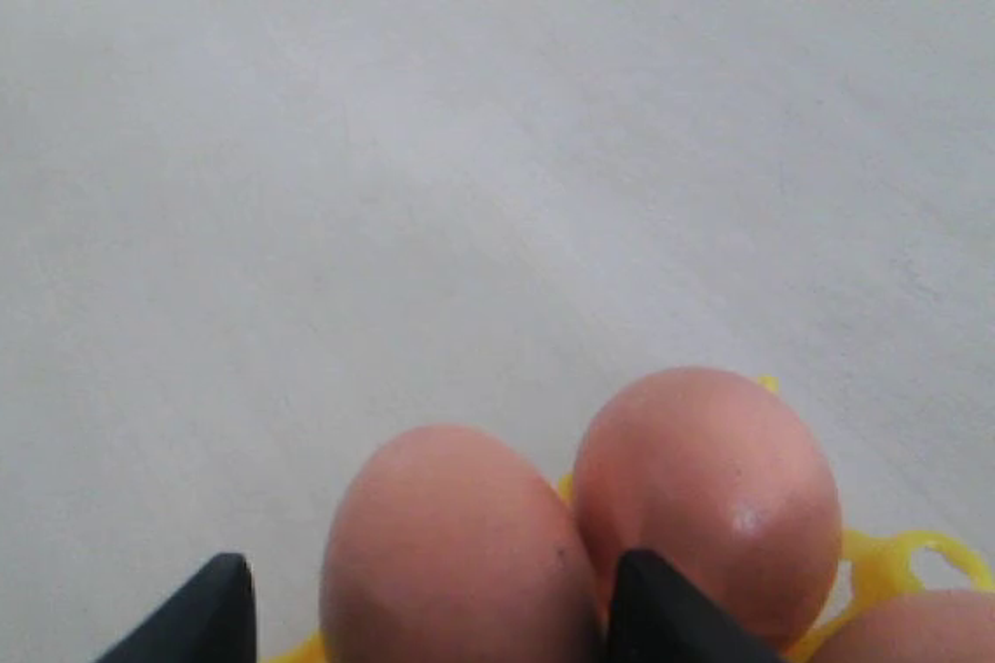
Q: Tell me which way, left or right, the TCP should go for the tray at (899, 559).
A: right
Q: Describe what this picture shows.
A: Brown eggs sit in a yellow plastic holder on a pale grey surface, with two dark gripper fingers reaching in on either side of one egg.
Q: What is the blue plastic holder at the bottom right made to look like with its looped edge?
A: The plastic holder with the looped edge is yellow, not blue.
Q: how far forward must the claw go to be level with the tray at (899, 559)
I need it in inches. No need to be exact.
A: approx. 2 inches
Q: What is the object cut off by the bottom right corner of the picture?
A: It is a brown egg.
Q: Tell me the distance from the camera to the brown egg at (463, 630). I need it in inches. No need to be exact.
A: approx. 4 inches
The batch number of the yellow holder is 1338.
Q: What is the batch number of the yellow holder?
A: The yellow holder's batch number is 1338.
